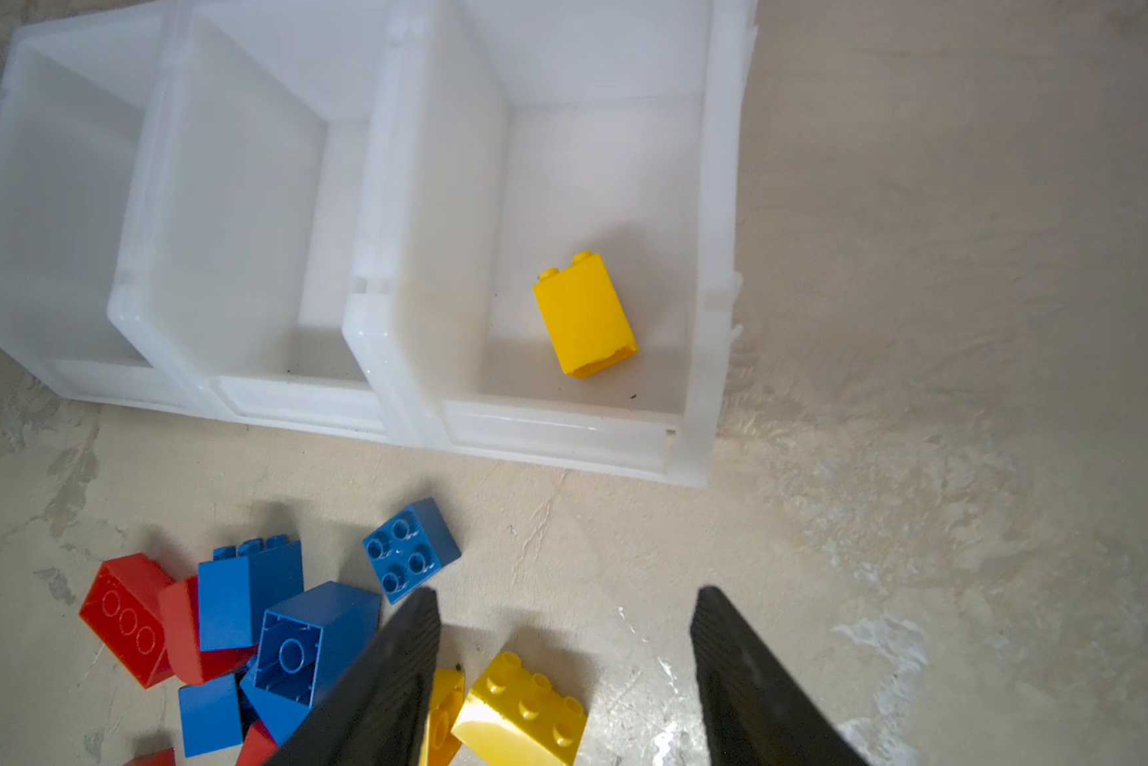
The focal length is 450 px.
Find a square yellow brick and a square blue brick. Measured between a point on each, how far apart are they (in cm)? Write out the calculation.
Square yellow brick: at (593, 338), depth: about 18.5 cm
Square blue brick: at (412, 547), depth: about 21.3 cm
Difference across the image: about 12.5 cm
Depth difference = 21.3 - 18.5 = 2.8 cm
Total distance = sqrt(difference across the image^2 + depth difference^2) = sqrt(12.5^2 + 2.8^2) = 12.8 cm
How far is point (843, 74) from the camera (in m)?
0.205
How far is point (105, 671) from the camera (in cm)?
27.5
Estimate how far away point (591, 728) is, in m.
0.201
